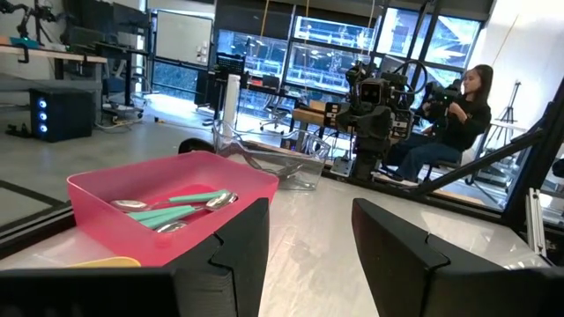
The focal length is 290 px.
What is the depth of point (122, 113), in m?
3.64
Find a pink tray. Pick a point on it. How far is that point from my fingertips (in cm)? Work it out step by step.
Where the fingertips would meet: at (311, 211), depth ~ 11.0 cm
Pink tray: at (196, 172), depth ~ 55.7 cm
Ahead = object depth - fingertip depth = 55.7 - 11.0 = 44.7 cm
Right of the fingertips ~ -18.2 cm
Down from the fingertips ~ 0.2 cm
Straight-line distance = sqrt(ahead**2 + right**2 + down**2) = sqrt(44.7**2 + (-18.2)**2 + 0.2**2) = 48.3 cm
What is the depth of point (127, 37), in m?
3.51
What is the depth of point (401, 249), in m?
0.07
